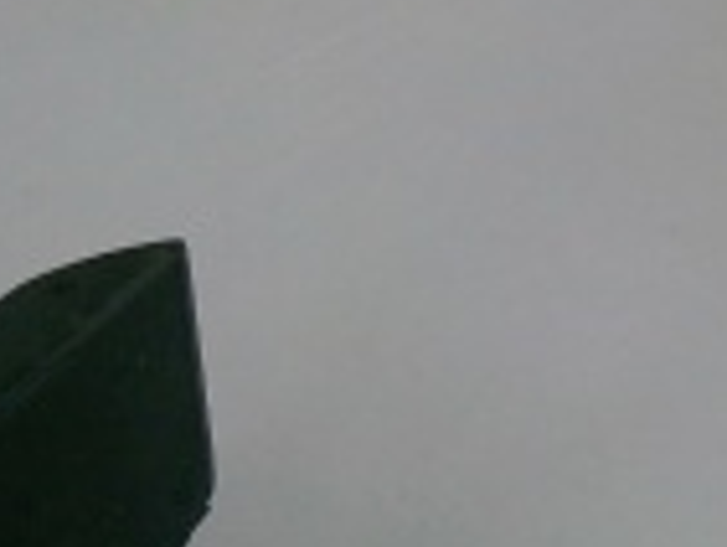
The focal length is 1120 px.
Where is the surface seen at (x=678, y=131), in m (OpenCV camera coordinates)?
(0.073, -0.033, 0.255)

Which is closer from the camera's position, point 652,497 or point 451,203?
point 652,497

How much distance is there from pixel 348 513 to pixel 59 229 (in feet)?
0.27

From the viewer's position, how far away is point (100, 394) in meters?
0.08

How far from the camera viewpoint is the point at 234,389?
0.652 feet

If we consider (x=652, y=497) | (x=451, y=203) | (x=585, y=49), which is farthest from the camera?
(x=585, y=49)

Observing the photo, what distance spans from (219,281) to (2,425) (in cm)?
14.6

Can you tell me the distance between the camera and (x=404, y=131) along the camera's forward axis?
25.1 cm

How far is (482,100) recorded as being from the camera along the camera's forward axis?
26.0 cm

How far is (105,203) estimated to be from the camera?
0.23 metres

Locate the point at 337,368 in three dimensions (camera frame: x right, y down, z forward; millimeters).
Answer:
(-3, 16, 202)

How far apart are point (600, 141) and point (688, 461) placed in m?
0.09

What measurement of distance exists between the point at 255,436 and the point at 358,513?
0.073ft

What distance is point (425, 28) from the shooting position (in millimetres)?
280

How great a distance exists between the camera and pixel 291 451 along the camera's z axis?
0.19 m

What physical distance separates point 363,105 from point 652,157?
6.6 cm

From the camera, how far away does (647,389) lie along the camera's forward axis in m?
0.20

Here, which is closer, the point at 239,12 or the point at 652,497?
the point at 652,497

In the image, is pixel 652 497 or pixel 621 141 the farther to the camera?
pixel 621 141

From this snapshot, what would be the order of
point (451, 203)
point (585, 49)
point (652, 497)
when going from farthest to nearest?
1. point (585, 49)
2. point (451, 203)
3. point (652, 497)

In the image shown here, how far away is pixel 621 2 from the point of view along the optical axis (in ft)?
0.97

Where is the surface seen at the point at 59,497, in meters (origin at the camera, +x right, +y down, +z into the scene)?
(-0.018, 0.014, 0.076)

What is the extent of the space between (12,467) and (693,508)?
0.443ft
